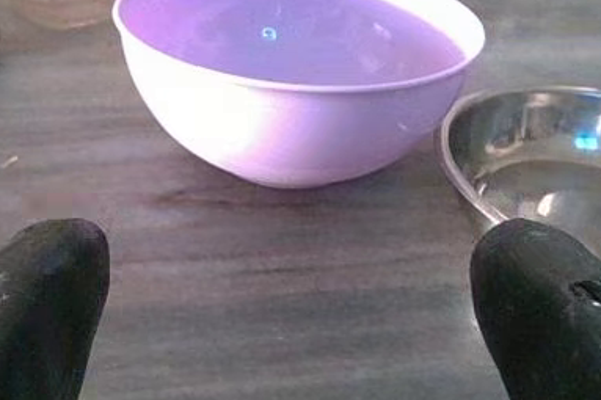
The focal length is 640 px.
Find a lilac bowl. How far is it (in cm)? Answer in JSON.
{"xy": [298, 72], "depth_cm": 29.2}
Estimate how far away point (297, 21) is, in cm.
29.5
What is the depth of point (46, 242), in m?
0.086
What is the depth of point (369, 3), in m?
0.287
